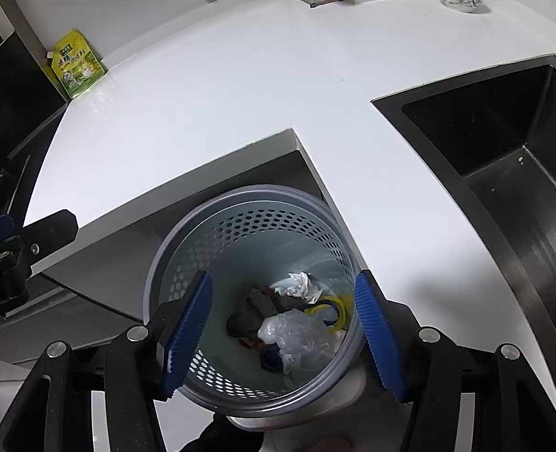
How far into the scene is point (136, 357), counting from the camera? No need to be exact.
~7 cm
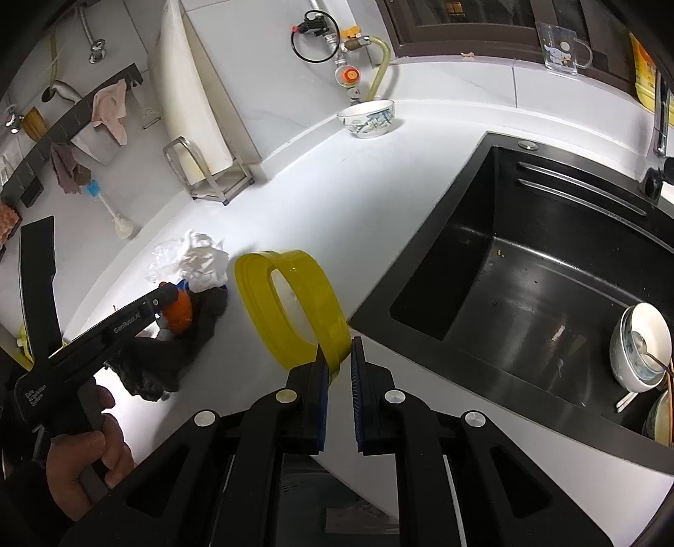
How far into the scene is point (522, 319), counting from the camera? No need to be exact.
~34 cm
